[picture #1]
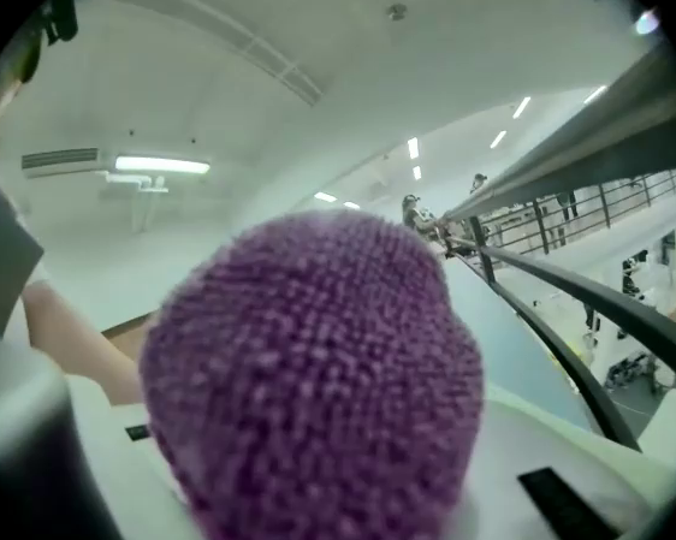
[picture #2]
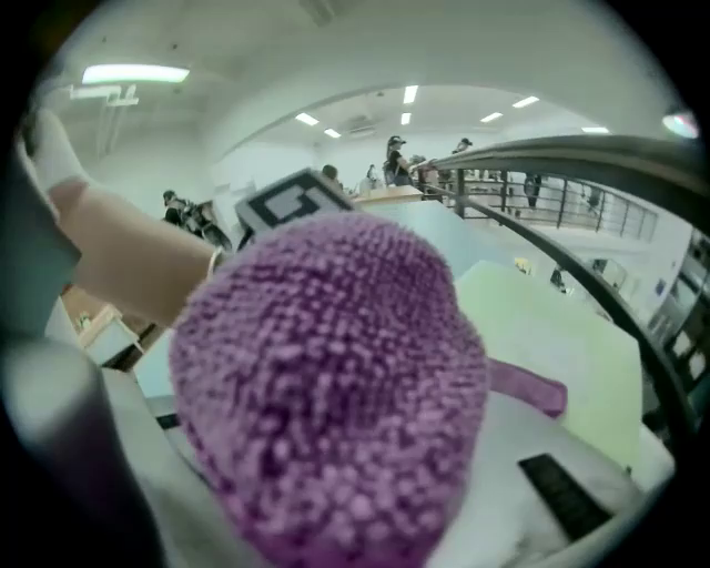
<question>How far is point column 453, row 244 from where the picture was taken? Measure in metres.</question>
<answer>0.40 m</answer>
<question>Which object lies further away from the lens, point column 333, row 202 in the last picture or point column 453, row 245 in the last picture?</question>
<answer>Point column 453, row 245 in the last picture</answer>
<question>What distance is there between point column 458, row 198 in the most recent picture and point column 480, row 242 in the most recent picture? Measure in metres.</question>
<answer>0.57 m</answer>
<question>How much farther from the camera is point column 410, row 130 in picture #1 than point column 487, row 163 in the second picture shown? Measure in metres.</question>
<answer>1.74 m</answer>
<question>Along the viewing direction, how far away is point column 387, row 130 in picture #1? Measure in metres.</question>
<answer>2.27 m</answer>
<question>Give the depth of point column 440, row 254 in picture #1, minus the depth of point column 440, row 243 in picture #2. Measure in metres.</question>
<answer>0.90 m</answer>
